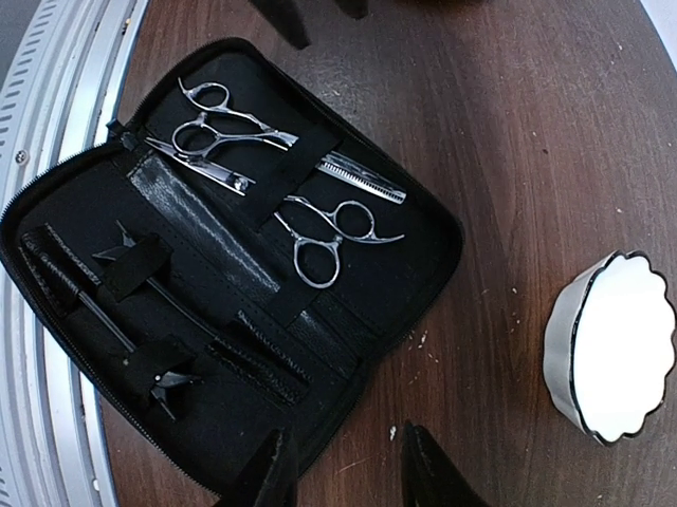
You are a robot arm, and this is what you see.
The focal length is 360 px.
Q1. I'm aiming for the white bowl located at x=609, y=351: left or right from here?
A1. Right.

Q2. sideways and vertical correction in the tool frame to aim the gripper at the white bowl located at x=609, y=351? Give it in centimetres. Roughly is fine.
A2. 17 cm to the right, 5 cm down.

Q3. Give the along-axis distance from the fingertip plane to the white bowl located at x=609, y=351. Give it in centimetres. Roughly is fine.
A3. 8 cm.

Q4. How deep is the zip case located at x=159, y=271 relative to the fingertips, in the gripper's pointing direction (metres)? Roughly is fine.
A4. 0.09 m.

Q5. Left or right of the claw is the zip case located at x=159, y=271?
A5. Left.

